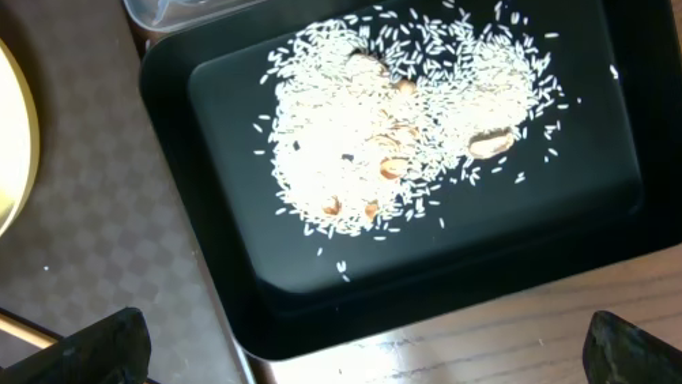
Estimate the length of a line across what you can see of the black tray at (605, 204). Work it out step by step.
Actual size ≈ 27.4 cm
Edge pixels: (186, 204), (679, 58)
Size in pixels = √((679 − 186)² + (204 − 58)²) = 514 px
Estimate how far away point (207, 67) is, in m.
0.264
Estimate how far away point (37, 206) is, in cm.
27.7
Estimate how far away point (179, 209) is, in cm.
27.5
